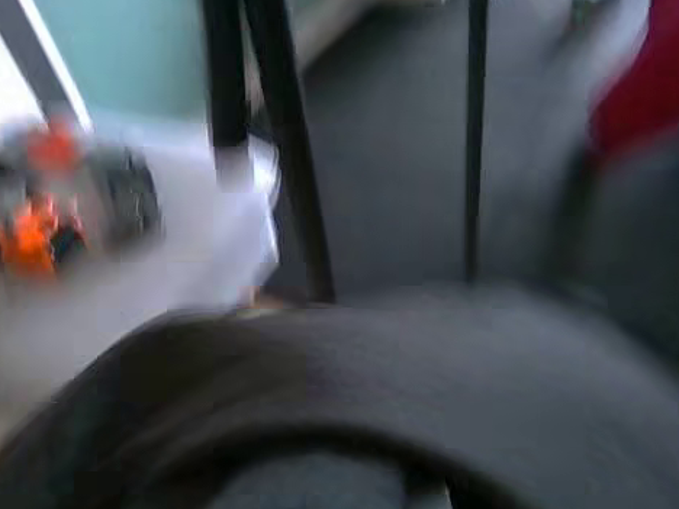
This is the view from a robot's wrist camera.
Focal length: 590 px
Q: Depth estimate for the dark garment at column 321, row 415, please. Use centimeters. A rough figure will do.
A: 9 cm
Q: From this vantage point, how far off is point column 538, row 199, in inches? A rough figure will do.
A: 49 in
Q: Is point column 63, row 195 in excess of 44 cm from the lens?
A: yes
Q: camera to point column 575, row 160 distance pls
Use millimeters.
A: 1299 mm
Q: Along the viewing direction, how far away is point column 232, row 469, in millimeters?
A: 85 mm
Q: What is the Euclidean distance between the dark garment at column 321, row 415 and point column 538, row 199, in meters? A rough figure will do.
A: 1.23 m
